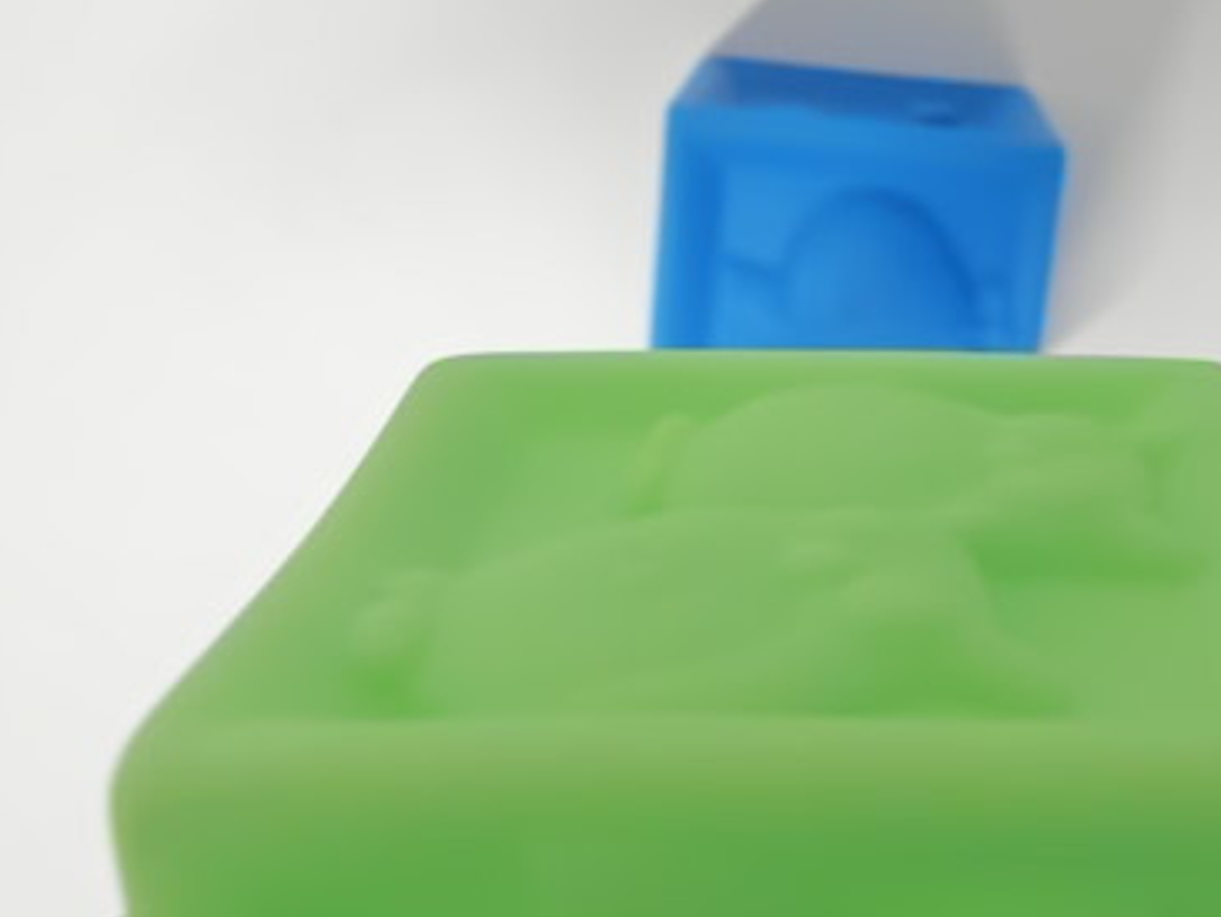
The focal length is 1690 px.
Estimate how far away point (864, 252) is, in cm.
22.7
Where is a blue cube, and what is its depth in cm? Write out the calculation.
Pixel: (848, 209)
Edges: (662, 199), (1056, 225)
Size in the image = sqrt((1056 - 662)^2 + (225 - 199)^2) = 395 px
Real size: about 5.3 cm
Depth = focal length * real size / size in the image = 1690 * 5.3 / 395 = 22.7 cm
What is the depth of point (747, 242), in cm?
22.8
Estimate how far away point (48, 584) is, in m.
0.298
